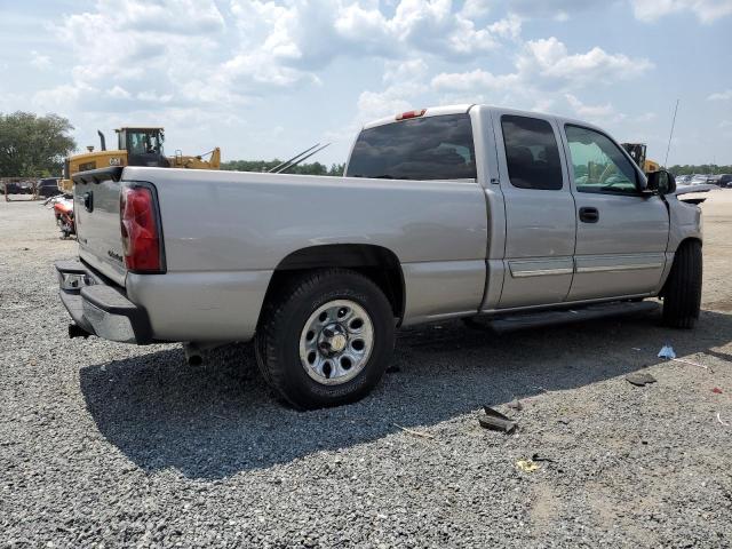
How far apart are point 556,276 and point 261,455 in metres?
2.77

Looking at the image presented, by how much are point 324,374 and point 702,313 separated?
5.13 metres

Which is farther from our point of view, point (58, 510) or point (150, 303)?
point (150, 303)

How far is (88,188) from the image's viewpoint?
13.0 ft

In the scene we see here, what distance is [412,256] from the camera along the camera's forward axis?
3916mm

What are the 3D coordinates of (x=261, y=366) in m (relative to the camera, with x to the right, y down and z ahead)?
(-0.64, 0.57, 3.63)

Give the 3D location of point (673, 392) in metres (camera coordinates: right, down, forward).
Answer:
(2.14, 0.82, 4.12)

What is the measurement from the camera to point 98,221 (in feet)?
12.5

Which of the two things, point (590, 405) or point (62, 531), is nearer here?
point (62, 531)

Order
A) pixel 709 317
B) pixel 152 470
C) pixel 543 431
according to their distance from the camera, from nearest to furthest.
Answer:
pixel 152 470
pixel 543 431
pixel 709 317

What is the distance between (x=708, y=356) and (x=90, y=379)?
4966mm

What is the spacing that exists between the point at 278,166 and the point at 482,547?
3.53 m

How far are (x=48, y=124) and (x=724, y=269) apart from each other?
3415 inches

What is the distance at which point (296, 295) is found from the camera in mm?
3504

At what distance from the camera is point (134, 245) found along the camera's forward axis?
10.1ft

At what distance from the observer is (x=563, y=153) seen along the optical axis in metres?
4.88

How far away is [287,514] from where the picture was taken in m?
2.54

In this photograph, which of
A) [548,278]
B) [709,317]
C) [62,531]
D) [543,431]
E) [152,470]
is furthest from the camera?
[709,317]

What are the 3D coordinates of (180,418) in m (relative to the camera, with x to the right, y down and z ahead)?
(-1.12, 0.87, 3.58)

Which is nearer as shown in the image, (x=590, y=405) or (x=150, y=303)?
(x=150, y=303)

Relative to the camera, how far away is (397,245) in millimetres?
3826

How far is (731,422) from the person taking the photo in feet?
11.8

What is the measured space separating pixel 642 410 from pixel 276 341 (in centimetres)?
236
